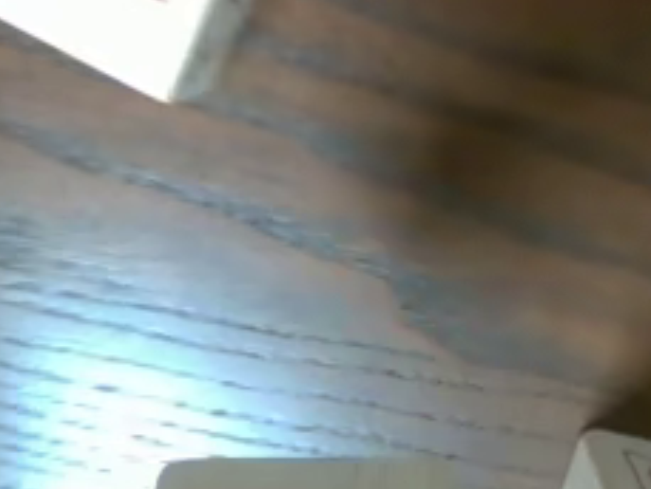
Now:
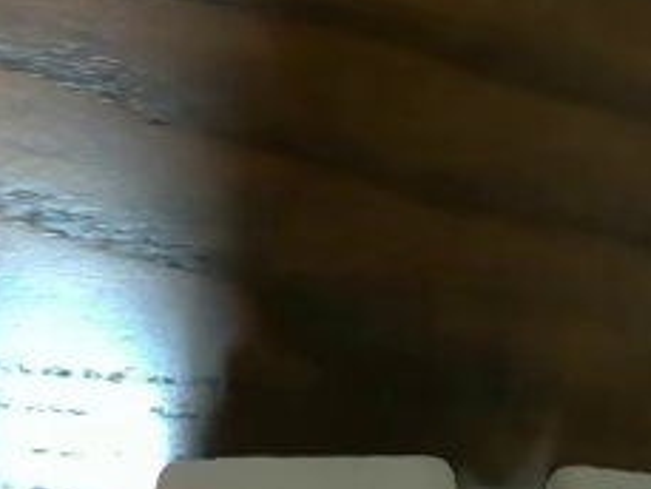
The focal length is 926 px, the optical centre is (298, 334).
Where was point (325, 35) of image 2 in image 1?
[457, 122]
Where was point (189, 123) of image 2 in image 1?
[363, 170]
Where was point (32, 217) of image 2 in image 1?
[252, 221]
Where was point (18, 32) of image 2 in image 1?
[263, 103]
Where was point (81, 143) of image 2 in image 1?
[291, 176]
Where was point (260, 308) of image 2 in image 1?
[393, 296]
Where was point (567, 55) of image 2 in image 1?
[611, 148]
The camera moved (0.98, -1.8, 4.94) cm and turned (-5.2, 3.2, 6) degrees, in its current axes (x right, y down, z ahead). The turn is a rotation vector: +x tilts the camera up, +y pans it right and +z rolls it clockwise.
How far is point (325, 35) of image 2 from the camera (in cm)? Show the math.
Same point in image 1: (457, 122)
Lens distortion: small
Corrected for the turn = (457, 122) rotated by (5.2, -3.2, -6) degrees = (380, 20)
Shift in x = 380 − 325 = 55 px
Pixels from centre = 380 − 298 = 82 px
Depth = (focal length × move right − pixels from centre × move ahead) ÷ shift = (926 × 0.98 − 82 × 4.94) ÷ 55 = (907.48 − 405.08) ÷ 55 = 502.4 ÷ 55 = 9.1 cm
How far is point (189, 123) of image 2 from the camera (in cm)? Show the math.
Same point in image 1: (363, 170)
Lens distortion: small
Corrected for the turn = (363, 170) rotated by (5.2, -3.2, -6) degrees = (290, 79)
Shift in x = 290 − 189 = 101 px
Pixels from centre = 290 − 298 = -8 px
Depth = (focal length × move right − pixels from centre × move ahead) ÷ shift = (926 × 0.98 − (-8) × 4.94) ÷ 101 = (907.48 − (-39.52)) ÷ 101 = 947 ÷ 101 = 9.4 cm
